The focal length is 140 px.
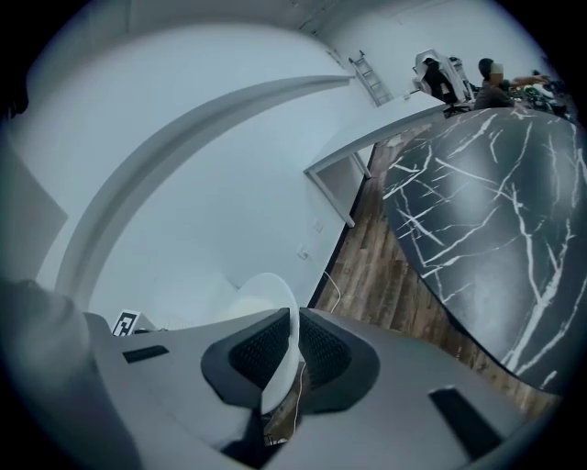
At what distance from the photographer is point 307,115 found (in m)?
1.13

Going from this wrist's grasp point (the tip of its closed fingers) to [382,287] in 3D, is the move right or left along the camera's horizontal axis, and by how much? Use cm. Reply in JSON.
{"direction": "right", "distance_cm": 57.6}

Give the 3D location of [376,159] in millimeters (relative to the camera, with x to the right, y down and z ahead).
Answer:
(1293, -1248, 1828)

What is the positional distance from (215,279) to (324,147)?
139.9cm

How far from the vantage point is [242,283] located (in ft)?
2.47

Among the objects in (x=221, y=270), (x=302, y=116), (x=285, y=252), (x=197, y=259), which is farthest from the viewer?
(x=302, y=116)

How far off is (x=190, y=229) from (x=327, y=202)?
1.07 meters

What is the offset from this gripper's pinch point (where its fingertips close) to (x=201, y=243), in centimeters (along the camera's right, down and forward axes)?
(-47.6, -2.5, 53.3)

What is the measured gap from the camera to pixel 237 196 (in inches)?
29.82

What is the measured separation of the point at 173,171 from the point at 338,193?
1.33 meters

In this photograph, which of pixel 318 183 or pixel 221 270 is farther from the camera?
pixel 318 183

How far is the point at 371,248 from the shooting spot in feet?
3.37

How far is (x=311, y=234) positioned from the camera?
1078mm

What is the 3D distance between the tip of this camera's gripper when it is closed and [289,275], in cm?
85.6

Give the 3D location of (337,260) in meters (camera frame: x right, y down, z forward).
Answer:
(0.382, 0.199, 1.208)

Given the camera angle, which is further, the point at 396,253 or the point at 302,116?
the point at 302,116

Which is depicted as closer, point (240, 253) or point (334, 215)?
point (240, 253)

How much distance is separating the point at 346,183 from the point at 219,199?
127.6 centimetres

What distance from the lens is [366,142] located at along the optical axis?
646 millimetres

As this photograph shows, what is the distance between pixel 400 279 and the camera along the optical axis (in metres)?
0.73

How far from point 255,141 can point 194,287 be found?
3.209 ft

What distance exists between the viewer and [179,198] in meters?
0.57

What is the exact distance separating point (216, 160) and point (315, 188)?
30.68 inches

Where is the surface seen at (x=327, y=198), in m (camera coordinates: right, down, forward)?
(0.303, -0.359, 1.214)

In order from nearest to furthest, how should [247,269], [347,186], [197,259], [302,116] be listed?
[197,259] < [247,269] < [302,116] < [347,186]

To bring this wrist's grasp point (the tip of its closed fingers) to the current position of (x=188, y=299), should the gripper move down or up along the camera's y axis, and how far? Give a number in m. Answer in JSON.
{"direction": "down", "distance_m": 0.263}

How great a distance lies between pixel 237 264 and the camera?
74.5 centimetres
